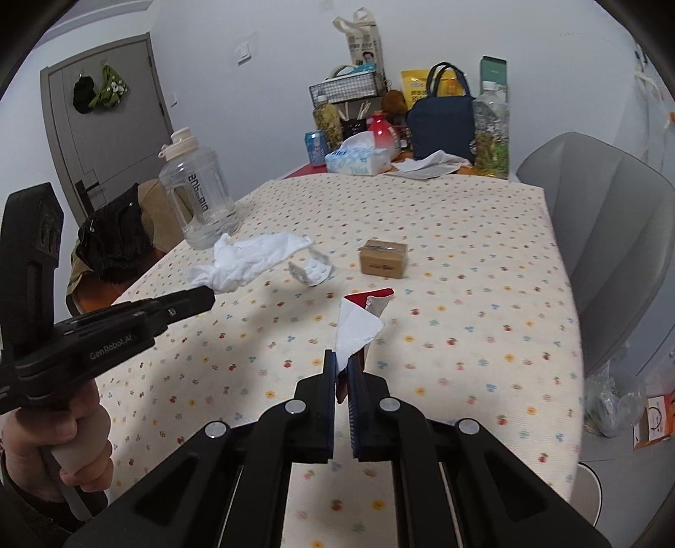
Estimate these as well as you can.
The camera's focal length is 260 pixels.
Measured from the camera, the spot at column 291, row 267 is 29.4 cm away.
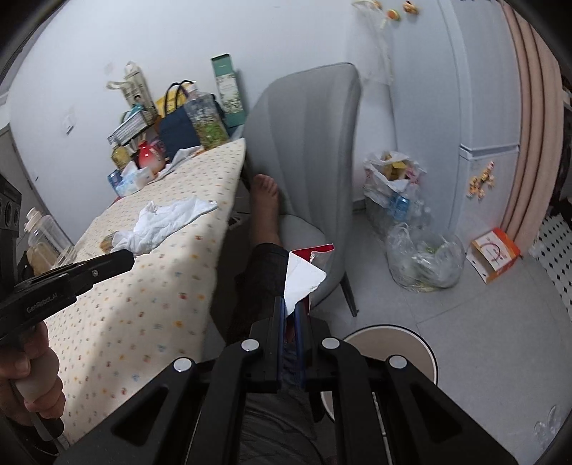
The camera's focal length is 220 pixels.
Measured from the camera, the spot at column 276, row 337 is 8.8 cm away.
